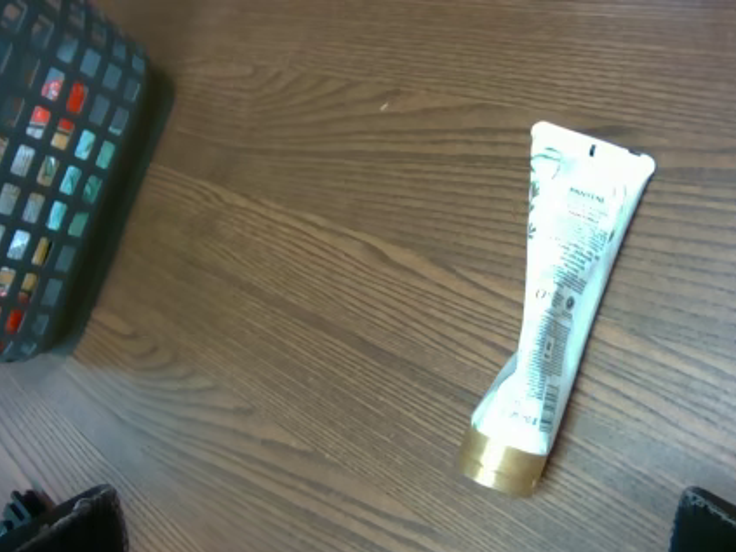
Query: How big is the sideways gap from the hand to the white tube at <592, 175>, and which way?
(1) 10.9 centimetres to the right
(2) 10.9 centimetres to the left
Result: (1) 10.9 centimetres to the right
Query: How far should the end effector advance along its axis to be level with the white tube at <592, 175>?
(1) 24.7 centimetres
(2) 44.3 centimetres
Result: (1) 24.7 centimetres
Query: In the eye-in-hand camera, how far vertically is the white tube at <592, 175> from the gripper's approach line? In centimetres, please.
Result: 1.0 centimetres up
